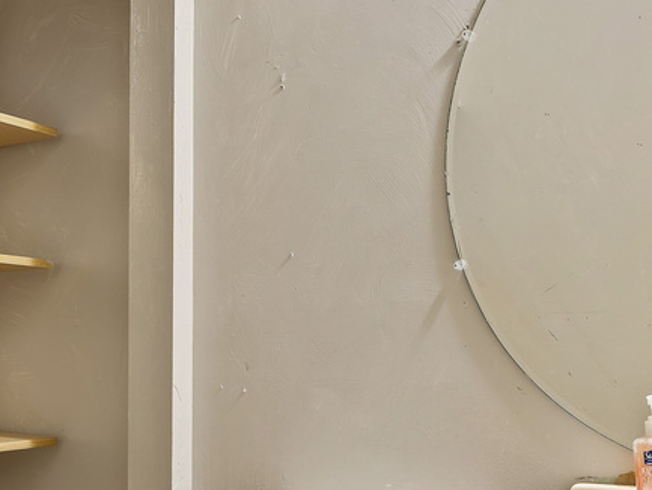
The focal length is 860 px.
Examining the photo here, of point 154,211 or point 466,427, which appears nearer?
point 466,427

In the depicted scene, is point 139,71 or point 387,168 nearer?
point 387,168

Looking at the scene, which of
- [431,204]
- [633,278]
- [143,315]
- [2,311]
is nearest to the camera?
[633,278]

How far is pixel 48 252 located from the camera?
79.4 inches

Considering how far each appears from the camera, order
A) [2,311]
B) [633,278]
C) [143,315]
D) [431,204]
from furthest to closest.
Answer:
[2,311]
[143,315]
[431,204]
[633,278]

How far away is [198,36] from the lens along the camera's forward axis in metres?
1.80

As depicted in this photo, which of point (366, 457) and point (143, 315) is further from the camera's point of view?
point (143, 315)

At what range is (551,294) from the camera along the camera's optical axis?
4.27 feet

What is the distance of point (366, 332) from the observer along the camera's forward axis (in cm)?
151

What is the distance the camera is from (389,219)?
1.51 metres

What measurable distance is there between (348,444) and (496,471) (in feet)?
0.96

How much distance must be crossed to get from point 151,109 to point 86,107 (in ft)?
0.84

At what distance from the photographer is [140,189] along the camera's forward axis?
180 cm

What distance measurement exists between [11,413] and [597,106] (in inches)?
58.2

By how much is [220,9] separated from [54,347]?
2.66 feet

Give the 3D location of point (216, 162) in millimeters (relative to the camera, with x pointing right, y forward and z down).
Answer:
(-205, 1747, -155)

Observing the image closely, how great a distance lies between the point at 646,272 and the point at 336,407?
0.61 metres

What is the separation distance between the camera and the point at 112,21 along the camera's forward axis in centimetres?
198

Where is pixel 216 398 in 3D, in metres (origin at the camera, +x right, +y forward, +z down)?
(-0.21, 1.69, 0.30)

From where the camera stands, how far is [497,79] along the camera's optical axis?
141cm

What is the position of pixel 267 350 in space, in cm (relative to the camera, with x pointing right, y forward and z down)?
(-11, 163, 20)

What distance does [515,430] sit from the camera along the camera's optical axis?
1.32m

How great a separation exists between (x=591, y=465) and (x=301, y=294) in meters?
0.62
